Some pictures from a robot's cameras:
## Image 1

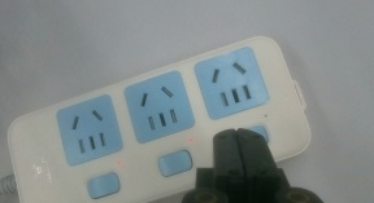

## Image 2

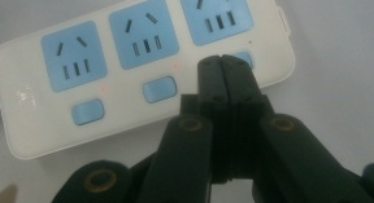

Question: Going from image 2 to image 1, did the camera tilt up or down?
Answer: up

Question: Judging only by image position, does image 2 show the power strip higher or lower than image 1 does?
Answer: higher

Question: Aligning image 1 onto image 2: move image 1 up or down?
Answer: up

